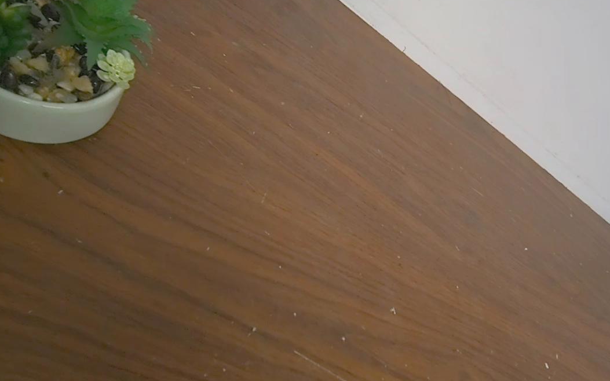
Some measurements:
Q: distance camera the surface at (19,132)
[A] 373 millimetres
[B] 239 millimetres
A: B
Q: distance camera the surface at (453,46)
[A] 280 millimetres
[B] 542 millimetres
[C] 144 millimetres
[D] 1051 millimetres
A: B
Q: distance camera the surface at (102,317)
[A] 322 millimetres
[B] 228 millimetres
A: B
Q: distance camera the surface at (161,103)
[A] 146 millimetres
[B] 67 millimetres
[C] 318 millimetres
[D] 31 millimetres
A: C
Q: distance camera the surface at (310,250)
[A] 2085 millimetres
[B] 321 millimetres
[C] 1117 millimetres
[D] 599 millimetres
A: B
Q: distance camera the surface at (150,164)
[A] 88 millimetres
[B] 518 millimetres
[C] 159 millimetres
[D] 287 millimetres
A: D
